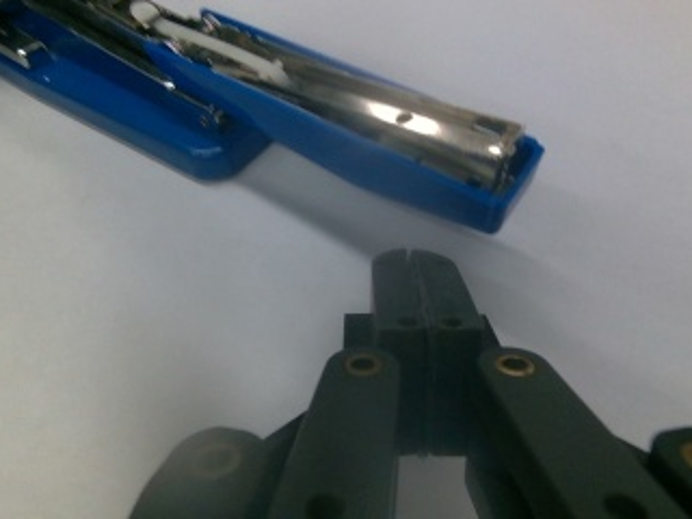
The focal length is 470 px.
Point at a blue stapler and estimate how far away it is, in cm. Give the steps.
Pixel: (197, 87)
Opposite edges: (218, 179), (271, 35)
Size in pixels = √((271 − 218)² + (179 − 35)²) = 153 px
Physical size ≈ 4.5 cm
Depth = focal length × physical size / size in pixels = 470 × 4.5 / 153 = 13.8 cm
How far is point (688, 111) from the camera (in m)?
0.17
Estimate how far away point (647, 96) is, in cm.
17.6
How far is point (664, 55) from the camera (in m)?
0.19
